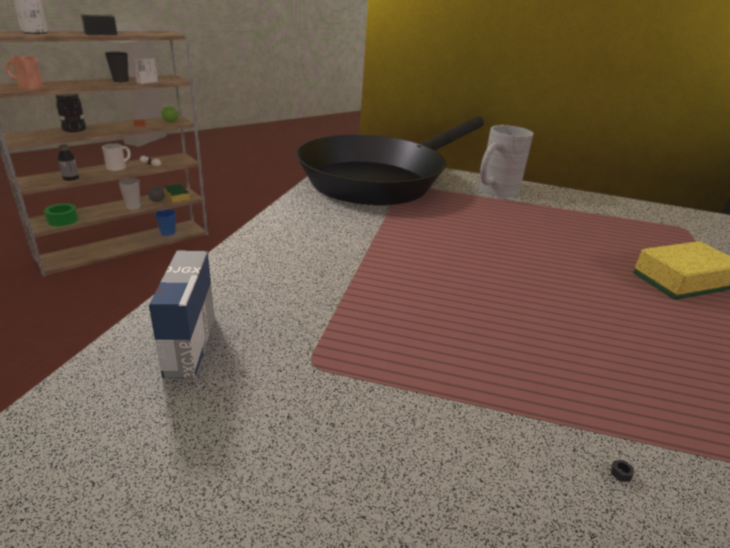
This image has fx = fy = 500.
Input: What's the depth to the box seen at (182, 314)?
a. 81.6 cm
b. 55.3 cm
c. 37.4 cm
Output: c. 37.4 cm
Input: What's the depth to the nut seen at (624, 468)?
a. 10.3 cm
b. 15.6 cm
c. 23.5 cm
d. 35.6 cm
Output: d. 35.6 cm
Input: What's the depth to the pan seen at (377, 165)?
a. 88.5 cm
b. 49.0 cm
c. 27.1 cm
Output: a. 88.5 cm
Input: What's the depth to the surface at (442, 479)?
a. 34.0 cm
b. 18.2 cm
Output: a. 34.0 cm
Input: What's the depth to the surface at (620, 394)?
a. 94.3 cm
b. 42.6 cm
c. 63.4 cm
Output: b. 42.6 cm
